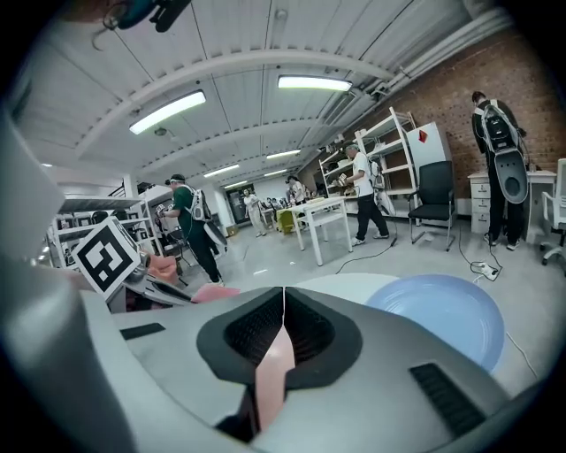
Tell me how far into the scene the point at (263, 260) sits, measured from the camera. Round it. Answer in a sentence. The camera sees the point at (263, 260) at a depth of 229 cm.
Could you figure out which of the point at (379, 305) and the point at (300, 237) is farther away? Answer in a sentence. Seen from the camera, of the point at (379, 305) and the point at (300, 237) the further one is the point at (300, 237).
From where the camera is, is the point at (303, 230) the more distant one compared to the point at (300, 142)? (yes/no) no
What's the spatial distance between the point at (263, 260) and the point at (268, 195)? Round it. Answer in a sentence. The straight-line distance between the point at (263, 260) and the point at (268, 195) is 339 cm.
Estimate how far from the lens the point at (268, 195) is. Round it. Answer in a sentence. From where the picture was taken, the point at (268, 195) is about 519 cm away.
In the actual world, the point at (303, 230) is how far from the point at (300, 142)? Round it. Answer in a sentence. The vector from the point at (303, 230) to the point at (300, 142) has a length of 305 cm.
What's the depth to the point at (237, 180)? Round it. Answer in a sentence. The distance between the camera and the point at (237, 180) comes out to 494 cm.
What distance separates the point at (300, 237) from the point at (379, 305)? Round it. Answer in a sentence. The point at (300, 237) and the point at (379, 305) sit about 203 cm from each other.
